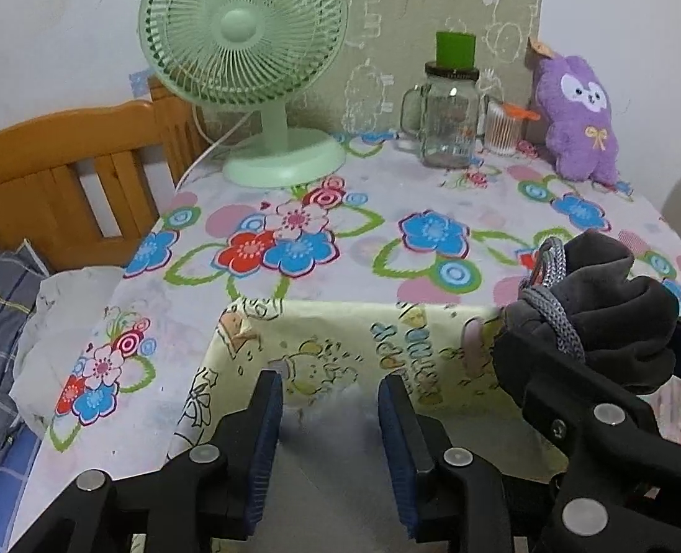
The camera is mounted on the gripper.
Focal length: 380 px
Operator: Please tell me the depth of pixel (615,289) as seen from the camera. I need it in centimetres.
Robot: Close to 9.2 centimetres.
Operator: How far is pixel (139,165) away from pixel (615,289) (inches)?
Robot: Around 28.6 inches.
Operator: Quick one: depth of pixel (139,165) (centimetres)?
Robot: Looks like 61.9 centimetres.
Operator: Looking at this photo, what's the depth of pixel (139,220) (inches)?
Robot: It's roughly 27.0 inches from the lens.
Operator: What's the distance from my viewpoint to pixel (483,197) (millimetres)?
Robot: I'd estimate 444 millimetres.
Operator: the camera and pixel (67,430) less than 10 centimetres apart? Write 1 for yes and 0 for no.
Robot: 0
